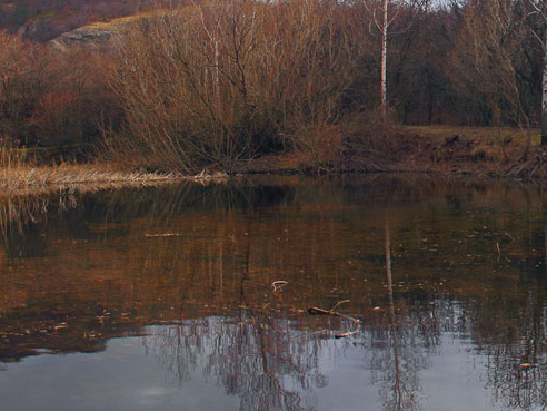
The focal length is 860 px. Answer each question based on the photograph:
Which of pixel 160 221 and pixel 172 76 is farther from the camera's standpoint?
pixel 172 76

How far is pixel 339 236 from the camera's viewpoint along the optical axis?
12.9m

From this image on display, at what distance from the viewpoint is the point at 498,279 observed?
9388mm

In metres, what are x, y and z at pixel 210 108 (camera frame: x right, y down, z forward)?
(-1.93, -2.97, 26.01)

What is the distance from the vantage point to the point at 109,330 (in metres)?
7.21

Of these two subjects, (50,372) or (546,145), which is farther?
(546,145)

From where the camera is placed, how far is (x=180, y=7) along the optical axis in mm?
26357

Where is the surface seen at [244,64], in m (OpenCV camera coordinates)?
(-0.90, -4.28, 25.69)

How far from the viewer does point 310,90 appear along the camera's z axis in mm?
26859

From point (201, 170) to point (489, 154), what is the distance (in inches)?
350

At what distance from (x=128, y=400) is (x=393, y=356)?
2.05 meters

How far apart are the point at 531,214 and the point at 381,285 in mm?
7708

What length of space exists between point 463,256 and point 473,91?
21139 mm

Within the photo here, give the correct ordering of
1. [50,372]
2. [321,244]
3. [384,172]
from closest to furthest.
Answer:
[50,372]
[321,244]
[384,172]

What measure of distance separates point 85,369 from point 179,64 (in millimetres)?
20170

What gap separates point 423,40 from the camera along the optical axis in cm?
3503

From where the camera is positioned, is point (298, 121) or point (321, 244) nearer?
point (321, 244)

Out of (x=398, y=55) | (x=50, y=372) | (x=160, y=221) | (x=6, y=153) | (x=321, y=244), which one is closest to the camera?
(x=50, y=372)

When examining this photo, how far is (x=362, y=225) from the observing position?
14.3m

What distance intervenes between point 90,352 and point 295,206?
11.4 m

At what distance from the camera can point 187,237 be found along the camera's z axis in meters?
12.9

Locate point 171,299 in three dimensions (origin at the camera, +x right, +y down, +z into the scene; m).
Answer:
(-1.01, 0.92, 8.45)

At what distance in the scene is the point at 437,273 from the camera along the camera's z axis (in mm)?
9721
